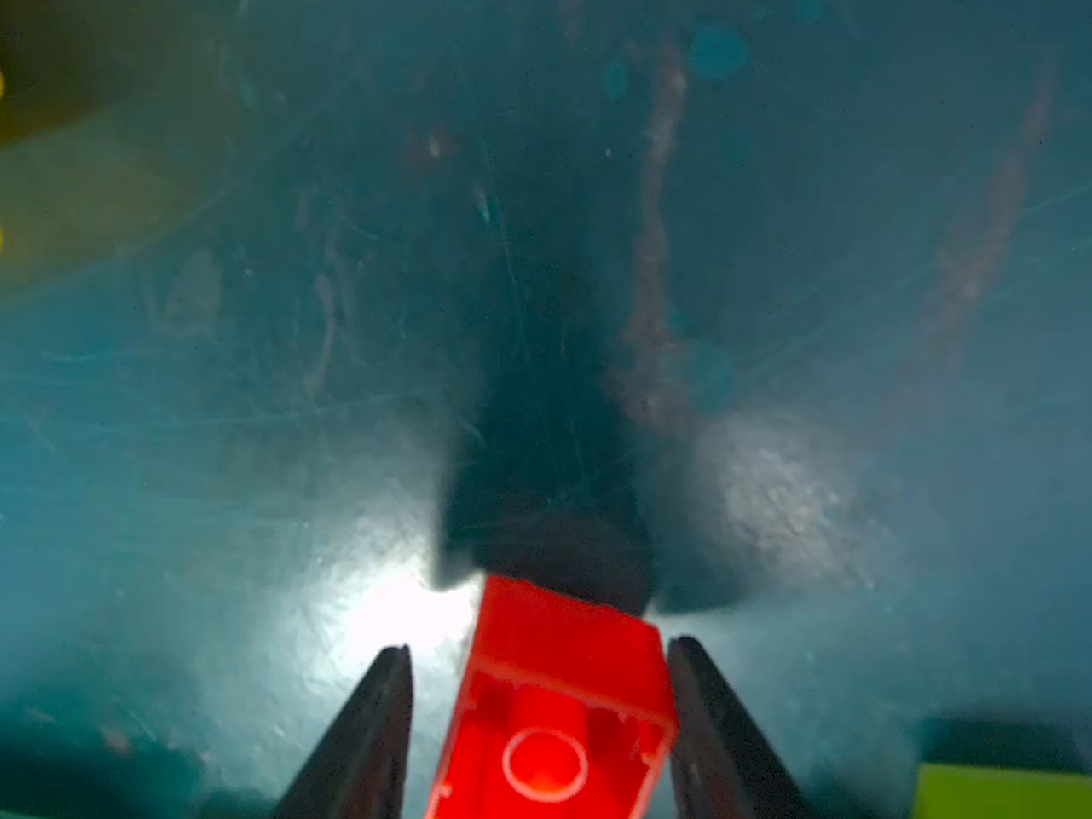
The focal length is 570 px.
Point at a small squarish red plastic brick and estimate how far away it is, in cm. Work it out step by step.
Location: (561, 733)
Opposite edges: (457, 701), (662, 763)
Size in the image = sqrt((662 - 457)**2 + (763 - 701)**2) = 214 px
Actual size ~ 3.1 cm
Distance = focal length * actual size / size in the image = 570 * 3.1 / 214 = 8.3 cm
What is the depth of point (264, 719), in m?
0.118
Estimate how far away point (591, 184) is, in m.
0.090
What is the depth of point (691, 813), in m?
0.084
